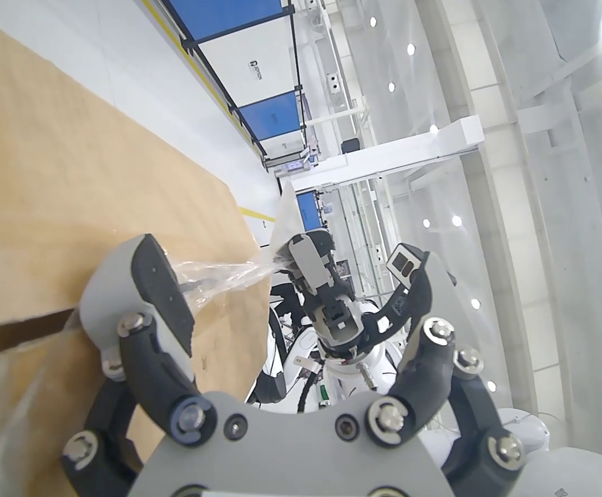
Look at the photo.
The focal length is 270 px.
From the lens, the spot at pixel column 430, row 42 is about 4.75 metres away.
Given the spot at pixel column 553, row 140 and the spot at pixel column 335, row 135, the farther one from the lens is the spot at pixel column 335, row 135.
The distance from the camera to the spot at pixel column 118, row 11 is 1.40 metres.
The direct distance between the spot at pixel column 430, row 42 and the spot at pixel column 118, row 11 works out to 5.47 metres.
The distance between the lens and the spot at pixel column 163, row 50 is 1.92 metres.
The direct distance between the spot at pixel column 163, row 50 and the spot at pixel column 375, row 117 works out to 5.38 metres.
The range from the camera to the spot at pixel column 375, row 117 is 6.21 metres.
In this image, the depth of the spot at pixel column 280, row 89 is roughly 3.41 metres.
